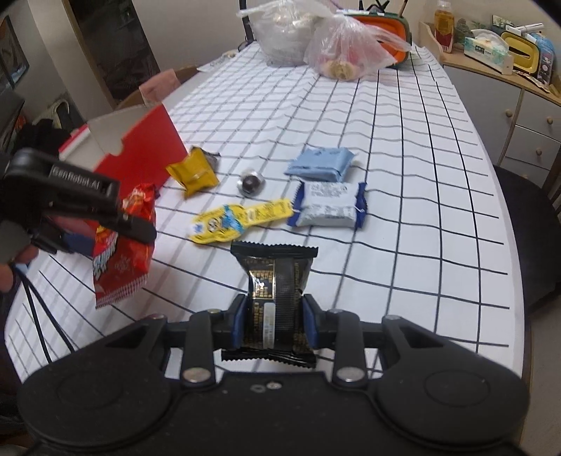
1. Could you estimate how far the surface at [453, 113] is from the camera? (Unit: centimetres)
35.9 centimetres.
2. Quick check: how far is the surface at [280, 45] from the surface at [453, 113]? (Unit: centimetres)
47.3 centimetres.
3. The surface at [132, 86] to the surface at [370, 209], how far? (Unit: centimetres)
366.4 centimetres.
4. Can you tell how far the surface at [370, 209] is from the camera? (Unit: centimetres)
27.3 centimetres.
